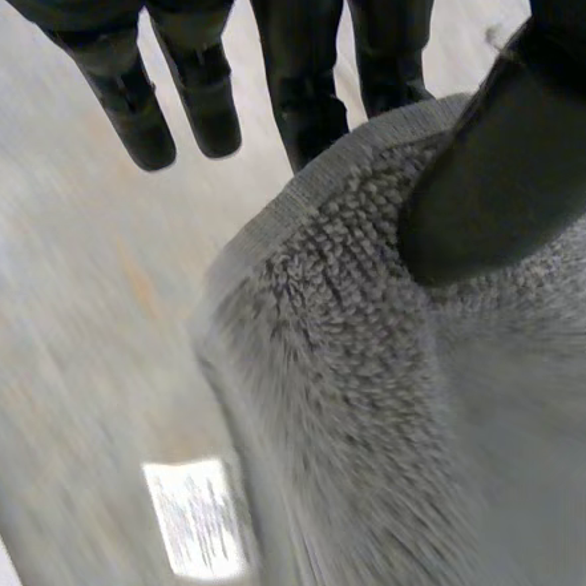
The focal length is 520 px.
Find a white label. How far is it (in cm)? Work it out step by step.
Position in the image: (198, 518)
Opposite edges: (184, 464), (217, 582)
Size in pixels = √((217 − 184)² + (582 − 464)²) = 123 px
True size ≈ 12.2 cm
Distance = focal length × true size ÷ size in pixels = 520 × 12.2 ÷ 123 = 51.6 cm
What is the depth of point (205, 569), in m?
0.522
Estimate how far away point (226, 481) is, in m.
0.544
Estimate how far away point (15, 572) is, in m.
0.504
